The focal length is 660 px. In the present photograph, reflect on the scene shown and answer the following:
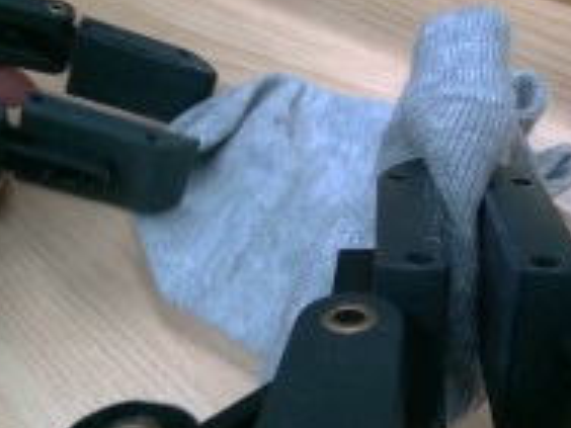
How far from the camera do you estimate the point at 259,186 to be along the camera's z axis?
0.606 ft

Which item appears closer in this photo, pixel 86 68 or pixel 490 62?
pixel 490 62

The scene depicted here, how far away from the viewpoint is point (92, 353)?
18.2 cm

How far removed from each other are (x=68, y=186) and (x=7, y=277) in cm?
5.0

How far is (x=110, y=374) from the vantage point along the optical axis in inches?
6.92

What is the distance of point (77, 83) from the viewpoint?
211mm

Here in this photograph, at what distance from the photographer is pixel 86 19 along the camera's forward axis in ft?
0.67

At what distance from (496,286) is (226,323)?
0.10m

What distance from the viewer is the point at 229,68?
23.2cm

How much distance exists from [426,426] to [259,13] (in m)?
0.20

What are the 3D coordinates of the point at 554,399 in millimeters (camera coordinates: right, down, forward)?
(31, 22, 73)

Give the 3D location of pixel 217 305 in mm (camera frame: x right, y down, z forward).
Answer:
(-16, 23, 172)

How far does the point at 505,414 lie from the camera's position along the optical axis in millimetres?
76

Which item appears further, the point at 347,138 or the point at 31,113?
the point at 347,138

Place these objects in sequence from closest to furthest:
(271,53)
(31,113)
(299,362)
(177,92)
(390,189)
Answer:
1. (299,362)
2. (390,189)
3. (31,113)
4. (177,92)
5. (271,53)

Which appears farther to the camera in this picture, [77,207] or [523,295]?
[77,207]

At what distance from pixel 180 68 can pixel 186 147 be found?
35mm

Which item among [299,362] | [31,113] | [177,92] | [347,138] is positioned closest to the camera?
[299,362]

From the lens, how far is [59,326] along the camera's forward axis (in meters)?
0.19

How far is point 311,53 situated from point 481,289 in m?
0.15

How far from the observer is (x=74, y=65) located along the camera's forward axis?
20.7 cm

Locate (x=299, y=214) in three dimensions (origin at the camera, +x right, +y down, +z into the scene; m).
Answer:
(0.004, 0.000, 0.175)

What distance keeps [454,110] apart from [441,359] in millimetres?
36
